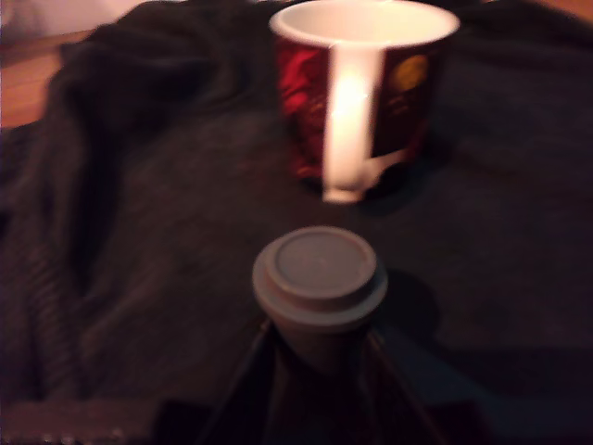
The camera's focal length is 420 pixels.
The camera sees the dark coffee cup located at (364, 89) at a depth of 17 centimetres.
Of pixel (307, 218) and pixel (41, 309), the more distant from the viewpoint is pixel (307, 218).
In camera coordinates, pixel (117, 266) has a depth of 19 centimetres.
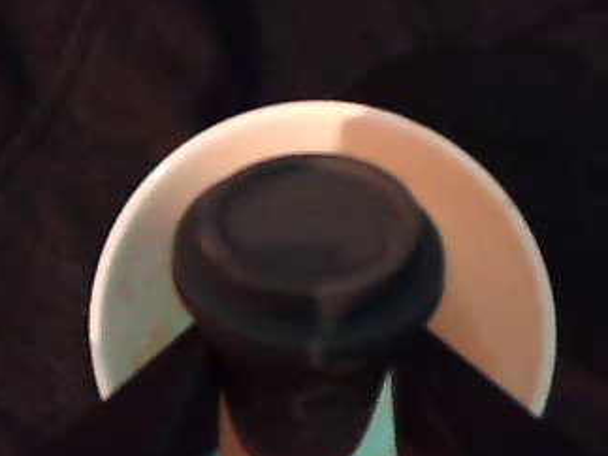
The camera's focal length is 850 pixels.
The camera sees the coffee cup located at (469, 230) at a depth of 17 centimetres.
Of pixel (488, 289) and pixel (522, 27), the more distant from the viewpoint is pixel (522, 27).
In camera coordinates, pixel (452, 104) has a depth of 25 centimetres.
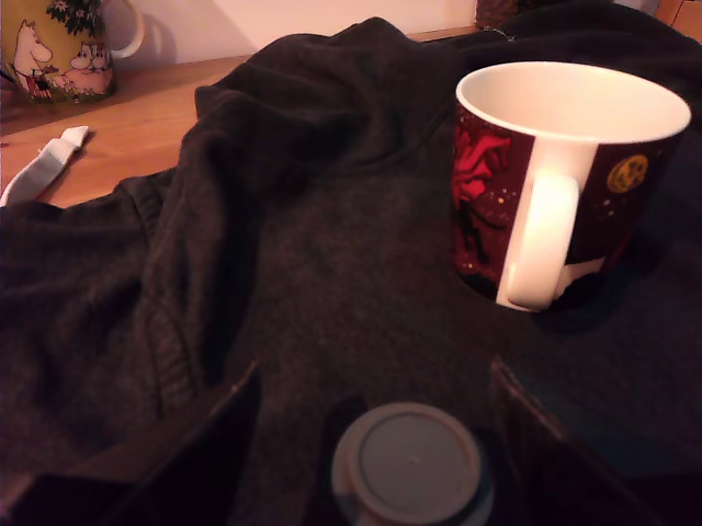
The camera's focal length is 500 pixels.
The camera sees the yellow-green pictured mug located at (60, 49) at a depth of 34 centimetres.
Of the coffee cup located at (569, 181) and pixel (659, 205), the more distant from the viewpoint is pixel (659, 205).
In camera coordinates, pixel (578, 187) has a depth of 16 centimetres.
